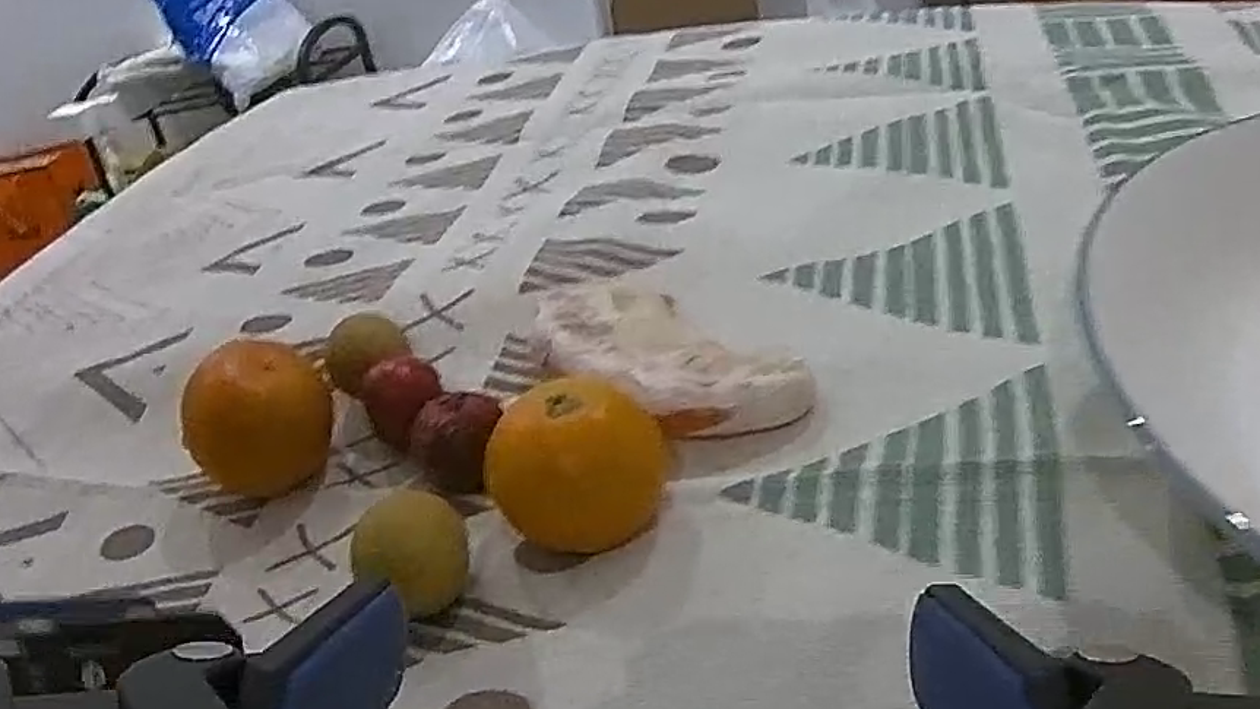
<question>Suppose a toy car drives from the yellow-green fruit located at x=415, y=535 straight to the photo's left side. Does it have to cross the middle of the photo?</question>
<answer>no</answer>
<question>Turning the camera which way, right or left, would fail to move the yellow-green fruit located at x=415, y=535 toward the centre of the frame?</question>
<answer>right</answer>
